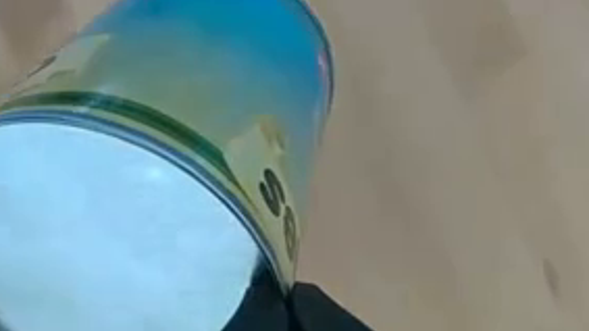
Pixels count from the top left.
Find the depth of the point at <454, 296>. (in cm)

40.2 cm

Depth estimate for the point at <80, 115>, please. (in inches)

3.8 in

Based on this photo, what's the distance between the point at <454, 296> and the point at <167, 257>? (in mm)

315 mm

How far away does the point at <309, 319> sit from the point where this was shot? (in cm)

9.0 cm

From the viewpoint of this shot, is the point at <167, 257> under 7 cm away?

no

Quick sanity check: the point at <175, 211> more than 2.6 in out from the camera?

yes

